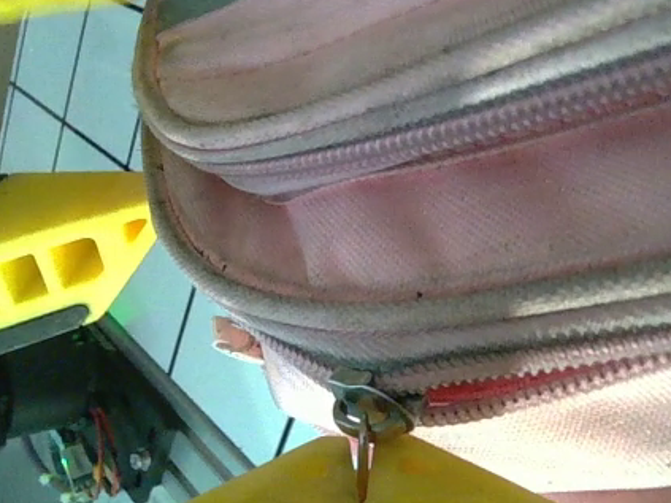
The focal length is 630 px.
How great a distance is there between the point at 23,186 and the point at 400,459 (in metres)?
0.136

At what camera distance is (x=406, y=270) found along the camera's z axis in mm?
89

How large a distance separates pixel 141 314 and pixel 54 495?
20.0cm

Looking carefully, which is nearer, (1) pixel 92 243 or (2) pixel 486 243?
(2) pixel 486 243

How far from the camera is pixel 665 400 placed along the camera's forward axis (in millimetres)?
86

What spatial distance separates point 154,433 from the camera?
0.390 metres

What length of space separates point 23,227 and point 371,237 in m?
0.091

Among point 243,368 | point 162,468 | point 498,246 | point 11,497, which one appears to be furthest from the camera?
point 11,497

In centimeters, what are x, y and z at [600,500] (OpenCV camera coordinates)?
(4.5, 4.3, 10.7)

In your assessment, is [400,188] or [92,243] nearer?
[400,188]

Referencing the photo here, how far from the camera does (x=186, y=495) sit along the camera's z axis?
38.2 centimetres

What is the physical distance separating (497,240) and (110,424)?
39.5cm

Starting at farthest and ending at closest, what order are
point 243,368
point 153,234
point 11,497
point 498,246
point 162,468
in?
point 11,497, point 162,468, point 243,368, point 153,234, point 498,246

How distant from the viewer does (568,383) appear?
8.4 centimetres

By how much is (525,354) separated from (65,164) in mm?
462

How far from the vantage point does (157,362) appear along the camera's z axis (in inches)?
15.69

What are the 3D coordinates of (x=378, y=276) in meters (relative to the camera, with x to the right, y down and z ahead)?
(0.006, 0.004, 0.091)

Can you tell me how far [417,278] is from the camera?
0.088m

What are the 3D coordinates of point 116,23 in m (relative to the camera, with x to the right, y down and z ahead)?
(-0.150, -0.157, 0.427)

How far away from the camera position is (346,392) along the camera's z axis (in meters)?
0.088

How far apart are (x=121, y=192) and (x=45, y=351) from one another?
30.2cm

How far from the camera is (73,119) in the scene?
0.467m

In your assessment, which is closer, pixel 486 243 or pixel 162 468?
pixel 486 243
